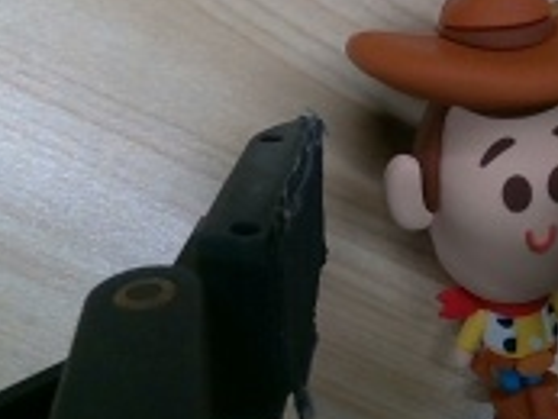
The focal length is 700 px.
What's the range from the camera to the spot at pixel x=511, y=120?
8 centimetres

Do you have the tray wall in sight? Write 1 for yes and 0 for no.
0

Give a pixel on a small cowboy figure keychain, and its distance along the optical axis in cm.
x=504, y=191, 8 centimetres

